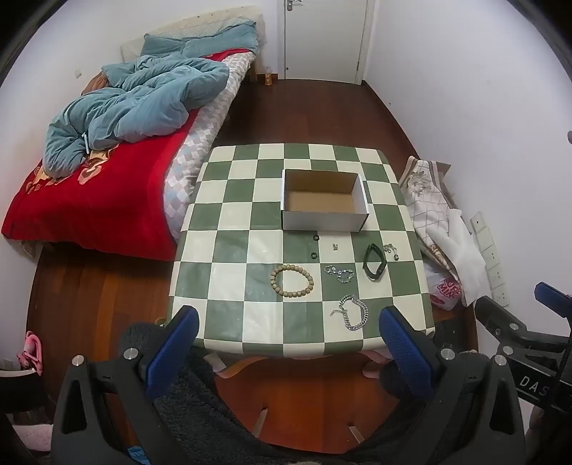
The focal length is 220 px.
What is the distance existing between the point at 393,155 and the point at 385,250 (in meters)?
1.178

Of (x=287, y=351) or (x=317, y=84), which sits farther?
(x=317, y=84)

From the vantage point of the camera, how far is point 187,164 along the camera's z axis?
0.593 metres

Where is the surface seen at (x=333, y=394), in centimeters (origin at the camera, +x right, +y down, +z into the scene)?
(17.1, 57.1, 67.0)

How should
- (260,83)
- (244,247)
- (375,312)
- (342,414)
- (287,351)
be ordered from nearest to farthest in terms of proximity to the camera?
(287,351), (375,312), (244,247), (342,414), (260,83)

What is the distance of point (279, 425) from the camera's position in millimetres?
609

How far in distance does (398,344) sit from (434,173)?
1.059 metres

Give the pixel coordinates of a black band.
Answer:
(374, 262)

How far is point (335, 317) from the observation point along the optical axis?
39.6 cm

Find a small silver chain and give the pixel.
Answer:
(390, 249)

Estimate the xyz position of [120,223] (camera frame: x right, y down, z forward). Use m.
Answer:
(-0.554, -0.065, 0.571)

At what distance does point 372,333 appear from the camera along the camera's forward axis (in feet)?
1.245

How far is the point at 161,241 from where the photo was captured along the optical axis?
0.617 meters

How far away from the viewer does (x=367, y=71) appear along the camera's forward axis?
1730mm

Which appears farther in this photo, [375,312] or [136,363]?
[375,312]

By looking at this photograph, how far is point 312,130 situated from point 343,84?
1.185 metres

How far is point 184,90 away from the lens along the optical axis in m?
0.514

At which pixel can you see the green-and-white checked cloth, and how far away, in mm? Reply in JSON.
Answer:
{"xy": [229, 250], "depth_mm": 462}

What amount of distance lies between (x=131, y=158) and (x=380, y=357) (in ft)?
3.160

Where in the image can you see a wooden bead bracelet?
(291, 281)

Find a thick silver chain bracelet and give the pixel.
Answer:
[352, 312]

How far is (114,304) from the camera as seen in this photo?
0.790 meters

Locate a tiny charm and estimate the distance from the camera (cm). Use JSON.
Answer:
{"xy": [335, 247], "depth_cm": 46.4}
